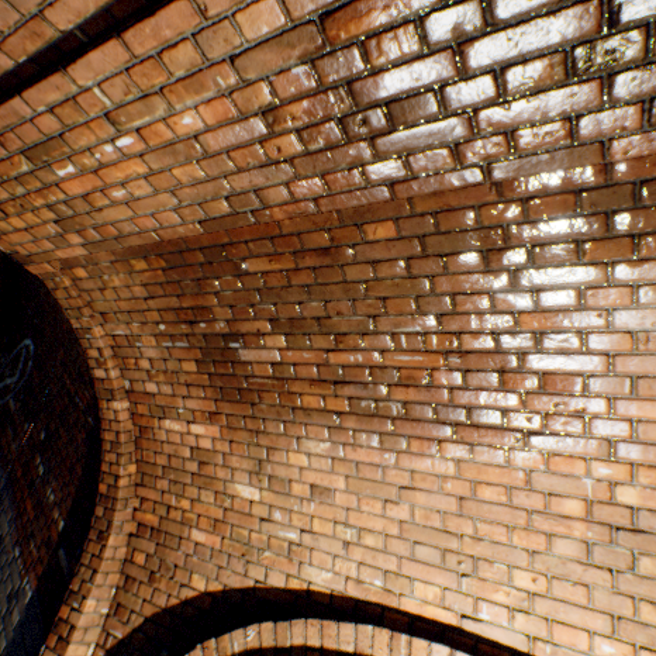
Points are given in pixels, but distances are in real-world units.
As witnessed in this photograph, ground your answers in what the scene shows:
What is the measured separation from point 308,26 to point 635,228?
46.5 inches

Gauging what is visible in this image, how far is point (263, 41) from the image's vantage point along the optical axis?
1.25 metres

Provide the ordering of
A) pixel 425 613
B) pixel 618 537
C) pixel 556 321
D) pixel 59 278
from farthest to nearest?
pixel 59 278, pixel 425 613, pixel 618 537, pixel 556 321

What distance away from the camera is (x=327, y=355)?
2381 mm

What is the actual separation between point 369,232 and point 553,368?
927 mm

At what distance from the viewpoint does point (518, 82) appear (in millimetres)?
1165

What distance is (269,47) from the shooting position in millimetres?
1258

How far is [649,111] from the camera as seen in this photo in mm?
1144

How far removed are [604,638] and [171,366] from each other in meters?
2.71

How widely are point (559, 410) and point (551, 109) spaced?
1214mm

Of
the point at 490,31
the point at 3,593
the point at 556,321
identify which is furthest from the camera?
the point at 3,593

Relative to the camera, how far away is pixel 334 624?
238 cm

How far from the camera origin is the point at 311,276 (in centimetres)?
217

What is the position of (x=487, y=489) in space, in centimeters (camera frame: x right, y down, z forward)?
(74, 75, 214)

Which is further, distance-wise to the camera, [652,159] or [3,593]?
[3,593]

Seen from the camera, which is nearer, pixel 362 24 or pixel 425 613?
pixel 362 24

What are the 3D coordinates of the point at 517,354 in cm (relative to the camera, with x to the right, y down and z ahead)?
(78, 11, 190)

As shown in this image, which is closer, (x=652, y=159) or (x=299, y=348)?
(x=652, y=159)

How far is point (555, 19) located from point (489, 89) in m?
0.20

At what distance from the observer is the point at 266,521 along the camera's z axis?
9.27 ft

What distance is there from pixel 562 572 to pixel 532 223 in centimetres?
152

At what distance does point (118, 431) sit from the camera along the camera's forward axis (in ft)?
11.2

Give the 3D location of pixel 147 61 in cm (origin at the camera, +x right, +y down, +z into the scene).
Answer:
(-57, -84, 140)
